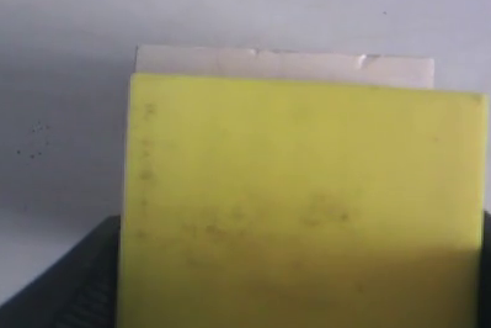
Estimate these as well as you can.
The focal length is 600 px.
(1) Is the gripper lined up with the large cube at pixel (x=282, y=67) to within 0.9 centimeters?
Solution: nope
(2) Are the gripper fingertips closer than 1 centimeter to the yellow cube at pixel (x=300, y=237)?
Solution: nope
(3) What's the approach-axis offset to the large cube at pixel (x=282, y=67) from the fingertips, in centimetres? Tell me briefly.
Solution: I'd say 5.2 centimeters.
